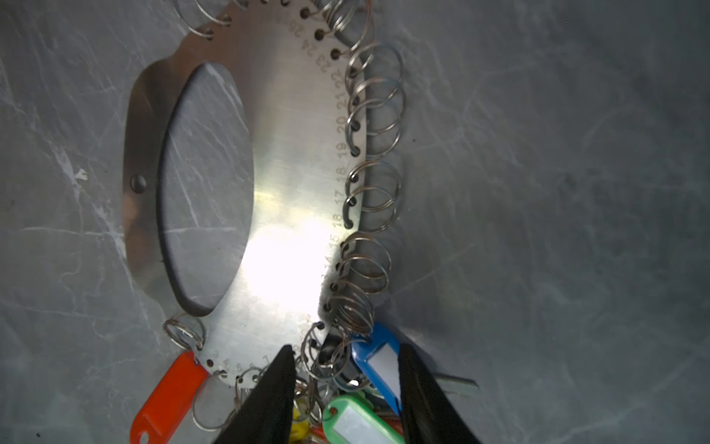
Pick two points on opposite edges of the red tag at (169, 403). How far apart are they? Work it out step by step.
Physical span ~ 2.0 cm
Edge pixels: (152, 392), (185, 414)
Span in pixels = sqrt((185 - 152)**2 + (414 - 392)**2) = 40 px
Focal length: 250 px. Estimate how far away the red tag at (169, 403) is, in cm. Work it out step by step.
Distance from the camera = focal length * physical span / span in pixels = 250 * 2.0 / 40 = 12.5 cm
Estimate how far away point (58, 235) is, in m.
0.141
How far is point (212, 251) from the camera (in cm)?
12.7
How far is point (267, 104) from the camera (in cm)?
11.2
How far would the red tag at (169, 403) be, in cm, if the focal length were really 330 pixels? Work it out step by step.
Distance from the camera = focal length * physical span / span in pixels = 330 * 2.0 / 40 = 16.5 cm
